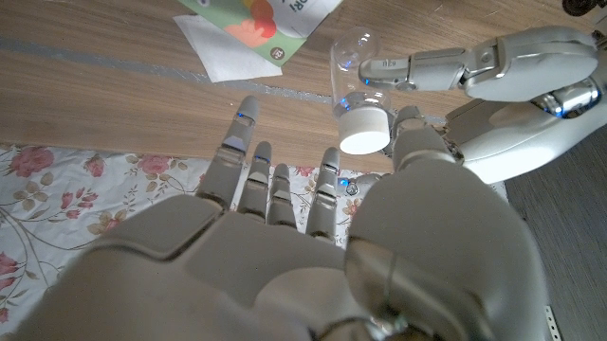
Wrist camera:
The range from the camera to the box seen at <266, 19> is 14.8 centimetres.
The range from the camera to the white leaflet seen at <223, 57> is 27.6 centimetres.
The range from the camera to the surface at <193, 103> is 35.1 centimetres.
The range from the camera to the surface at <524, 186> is 155.4 centimetres.
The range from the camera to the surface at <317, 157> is 56.7 centimetres.
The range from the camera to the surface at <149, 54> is 26.8 centimetres.
